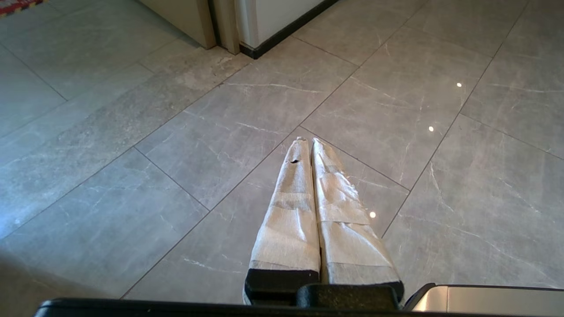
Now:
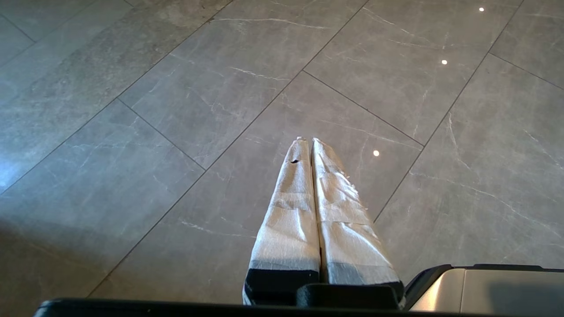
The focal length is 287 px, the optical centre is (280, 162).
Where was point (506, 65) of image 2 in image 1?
[475, 123]
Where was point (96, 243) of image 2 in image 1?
[99, 279]
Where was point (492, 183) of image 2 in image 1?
[475, 224]
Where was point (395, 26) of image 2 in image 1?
[379, 91]
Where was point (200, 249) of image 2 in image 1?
[200, 286]
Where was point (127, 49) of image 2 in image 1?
[146, 106]
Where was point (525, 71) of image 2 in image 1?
[493, 128]
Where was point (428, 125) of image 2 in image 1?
[412, 172]
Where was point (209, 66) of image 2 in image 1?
[218, 121]
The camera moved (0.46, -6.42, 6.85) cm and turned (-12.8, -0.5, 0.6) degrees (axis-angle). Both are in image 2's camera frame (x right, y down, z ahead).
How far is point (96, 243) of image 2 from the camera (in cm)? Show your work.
In image 1: (99, 279)
Lens distortion: small
Corrected for the turn = (99, 279) rotated by (12.8, 0.5, -0.6) degrees = (114, 211)
Disparity in y = 211 − 243 = -32 px
Pixels from centre = 211 − 162 = 49 px
Depth = (focal length × move down − pixels from centre × move ahead) ÷ disparity = (287 × (-6.42) − 49 × 6.85) ÷ (-32) = (-1842.54 − 335.65) ÷ (-32) = -2178.19 ÷ (-32) = 68.1 cm
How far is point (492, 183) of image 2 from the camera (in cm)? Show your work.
In image 1: (475, 224)
Lens distortion: small
Corrected for the turn = (475, 224) rotated by (12.8, 0.5, -0.6) degrees = (475, 157)
Disparity in y = 157 − 183 = -26 px
Pixels from centre = 157 − 162 = -5 px
Depth = (focal length × move down − pixels from centre × move ahead) ÷ disparity = (287 × (-6.42) − (-5) × 6.85) ÷ (-26) = (-1842.54 − (-34.25)) ÷ (-26) = -1808.29 ÷ (-26) = 69.5 cm
